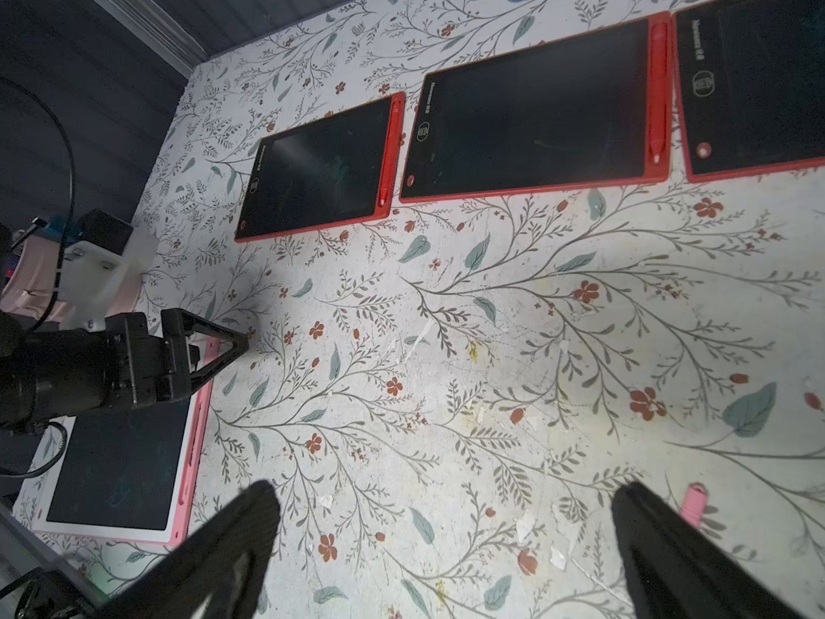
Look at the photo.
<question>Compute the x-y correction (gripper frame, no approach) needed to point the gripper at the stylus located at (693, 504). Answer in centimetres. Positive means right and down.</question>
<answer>(13, 9)</answer>
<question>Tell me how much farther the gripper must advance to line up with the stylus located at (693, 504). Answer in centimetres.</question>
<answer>6</answer>
